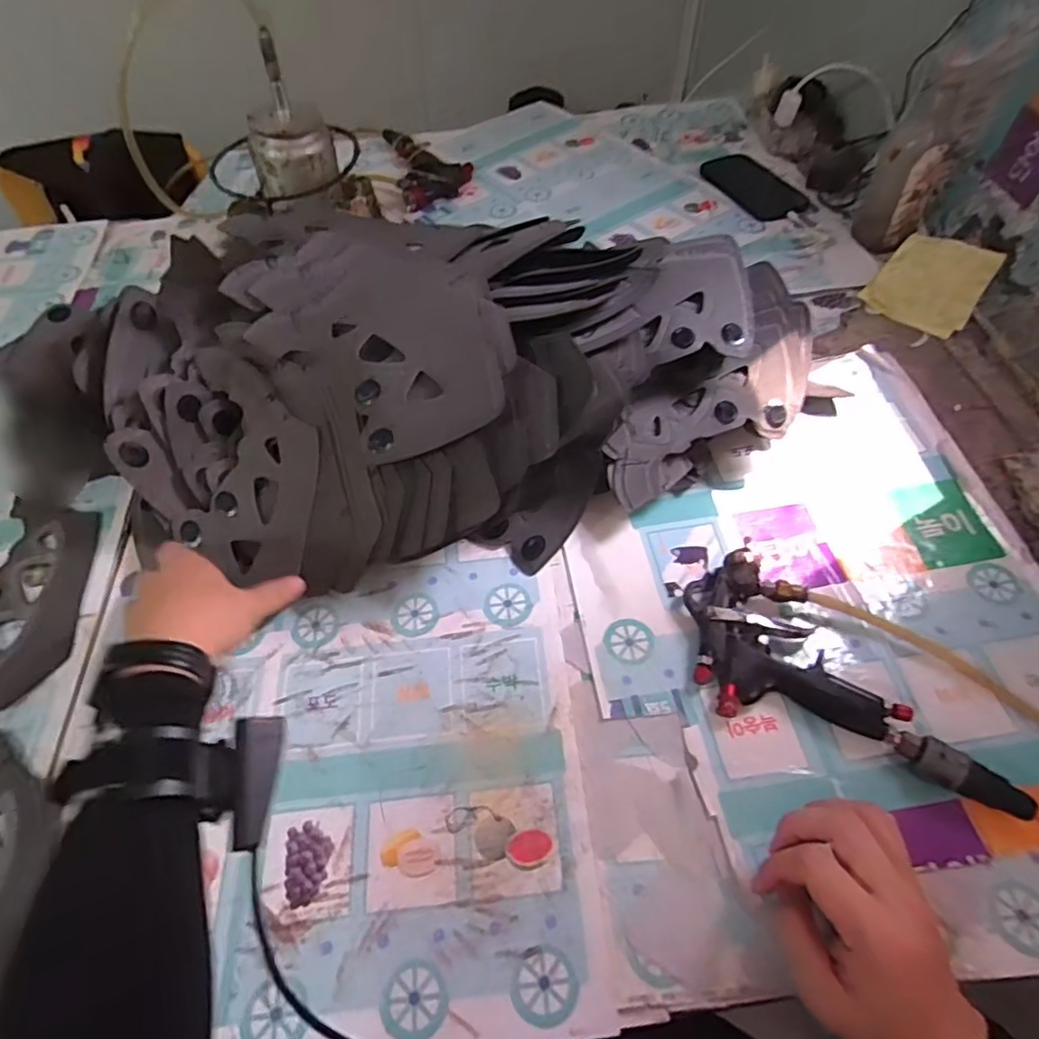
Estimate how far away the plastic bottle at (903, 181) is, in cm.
75.3
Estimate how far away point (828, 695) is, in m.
0.440
